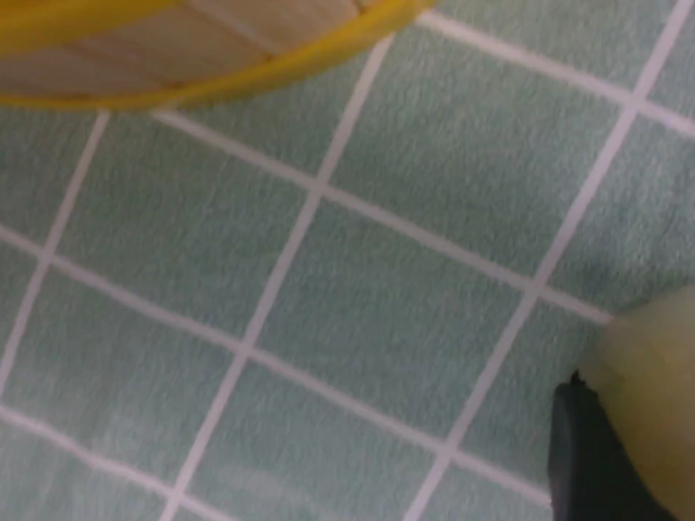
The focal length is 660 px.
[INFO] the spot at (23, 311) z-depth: 16 centimetres.
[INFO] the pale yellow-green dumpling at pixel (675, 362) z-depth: 11 centimetres.
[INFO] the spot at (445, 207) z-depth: 13 centimetres.
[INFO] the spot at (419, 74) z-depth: 13 centimetres.
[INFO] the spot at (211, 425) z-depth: 15 centimetres.
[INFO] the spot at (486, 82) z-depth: 13 centimetres.
